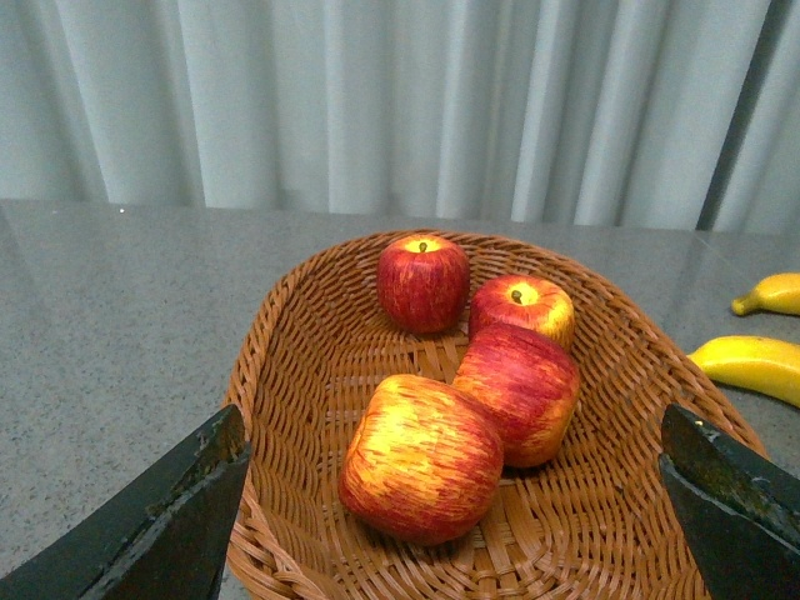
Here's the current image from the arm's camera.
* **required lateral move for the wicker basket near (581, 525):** Right
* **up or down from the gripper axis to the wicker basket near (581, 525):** Down
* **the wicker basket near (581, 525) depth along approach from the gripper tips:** 8 centimeters
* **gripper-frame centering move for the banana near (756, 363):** Right 24 centimeters, down 13 centimeters
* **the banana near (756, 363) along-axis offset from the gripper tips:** 20 centimeters
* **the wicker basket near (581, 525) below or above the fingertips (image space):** Below
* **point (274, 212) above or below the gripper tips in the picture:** Above
